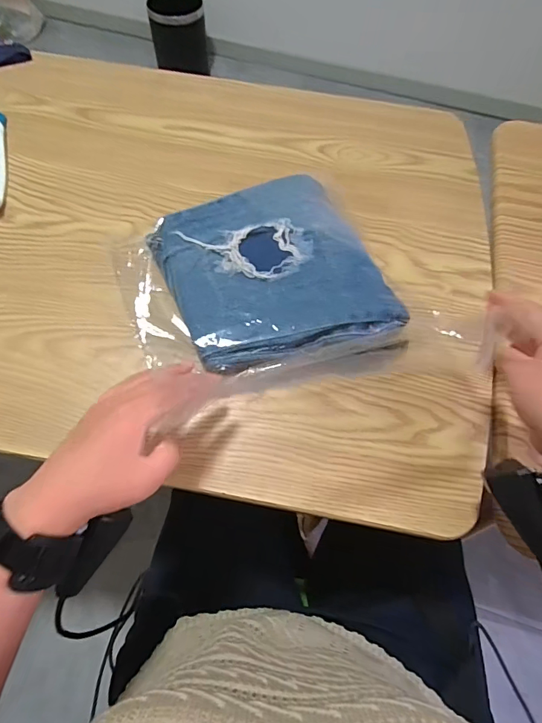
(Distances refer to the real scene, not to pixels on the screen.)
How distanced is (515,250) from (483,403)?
0.208 m

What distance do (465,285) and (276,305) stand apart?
233 mm

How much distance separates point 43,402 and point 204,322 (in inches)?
7.09

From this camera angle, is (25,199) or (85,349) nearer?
(85,349)

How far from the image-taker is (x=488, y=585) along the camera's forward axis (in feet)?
3.242

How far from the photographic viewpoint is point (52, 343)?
42.5 centimetres

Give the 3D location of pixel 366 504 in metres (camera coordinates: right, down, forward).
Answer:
(0.084, 0.126, 0.368)

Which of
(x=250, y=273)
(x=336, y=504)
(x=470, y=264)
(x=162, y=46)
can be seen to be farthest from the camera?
(x=162, y=46)

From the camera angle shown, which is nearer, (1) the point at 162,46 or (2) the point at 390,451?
(2) the point at 390,451

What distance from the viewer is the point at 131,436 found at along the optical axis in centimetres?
28.5

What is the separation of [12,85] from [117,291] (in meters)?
0.423

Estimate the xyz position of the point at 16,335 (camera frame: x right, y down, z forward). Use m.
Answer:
(-0.260, -0.026, 0.426)

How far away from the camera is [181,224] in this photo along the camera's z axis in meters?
0.433

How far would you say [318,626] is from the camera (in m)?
0.416

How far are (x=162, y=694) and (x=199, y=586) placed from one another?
31.3cm

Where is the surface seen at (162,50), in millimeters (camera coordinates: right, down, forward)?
(-474, -1359, 1827)

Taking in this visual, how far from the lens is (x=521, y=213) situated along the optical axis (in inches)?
20.56

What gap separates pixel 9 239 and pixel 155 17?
176.4 cm

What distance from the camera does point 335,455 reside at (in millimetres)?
382

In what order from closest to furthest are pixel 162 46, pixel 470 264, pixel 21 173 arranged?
pixel 470 264 < pixel 21 173 < pixel 162 46

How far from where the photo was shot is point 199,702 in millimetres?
218

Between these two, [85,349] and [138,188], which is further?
[138,188]

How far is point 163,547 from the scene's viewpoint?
1.842 feet
